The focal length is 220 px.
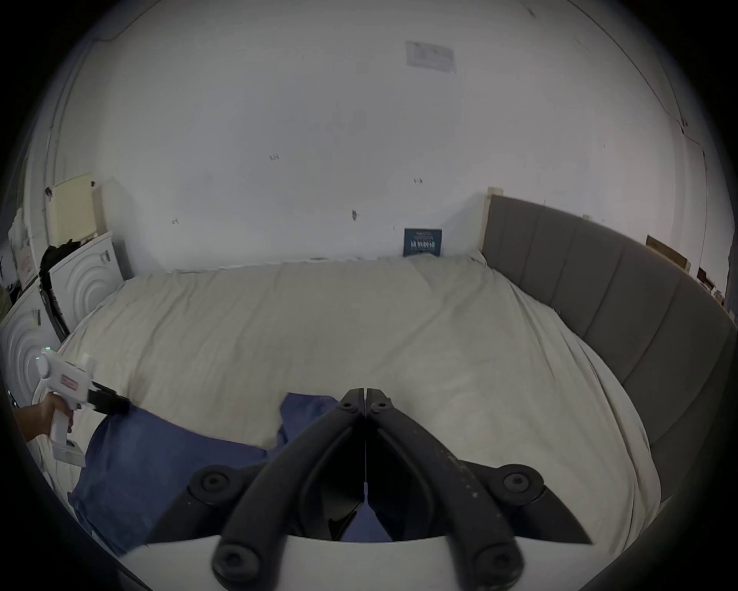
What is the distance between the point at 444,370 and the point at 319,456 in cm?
35.8

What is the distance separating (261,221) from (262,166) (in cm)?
24.9

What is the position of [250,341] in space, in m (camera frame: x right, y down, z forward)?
(-0.270, 0.103, 0.442)

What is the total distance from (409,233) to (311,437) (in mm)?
967

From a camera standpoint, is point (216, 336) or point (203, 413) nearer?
point (203, 413)

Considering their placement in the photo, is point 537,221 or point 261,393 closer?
point 261,393

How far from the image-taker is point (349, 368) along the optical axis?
1.262 ft

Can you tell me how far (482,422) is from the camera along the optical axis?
0.895ft

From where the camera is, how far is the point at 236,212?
851 millimetres

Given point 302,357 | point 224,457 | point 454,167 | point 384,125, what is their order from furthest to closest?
point 454,167
point 384,125
point 302,357
point 224,457

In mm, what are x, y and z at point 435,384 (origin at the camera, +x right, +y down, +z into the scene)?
(114, 152, 344)

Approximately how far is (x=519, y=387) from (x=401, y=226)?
0.797 m

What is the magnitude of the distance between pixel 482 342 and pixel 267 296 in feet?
1.963

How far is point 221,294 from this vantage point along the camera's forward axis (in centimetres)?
63.0

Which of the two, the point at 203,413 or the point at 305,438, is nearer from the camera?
the point at 305,438

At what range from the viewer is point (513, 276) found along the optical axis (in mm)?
652

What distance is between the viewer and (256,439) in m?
0.252

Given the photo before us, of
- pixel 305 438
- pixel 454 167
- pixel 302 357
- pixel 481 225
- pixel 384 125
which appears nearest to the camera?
pixel 305 438

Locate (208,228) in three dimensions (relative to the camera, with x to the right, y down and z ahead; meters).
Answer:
(-0.808, -0.340, 0.869)

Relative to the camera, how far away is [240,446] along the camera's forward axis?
9.28 inches

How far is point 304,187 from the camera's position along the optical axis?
831 mm

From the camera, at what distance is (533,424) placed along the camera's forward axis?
0.246m

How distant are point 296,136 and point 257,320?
2.477ft
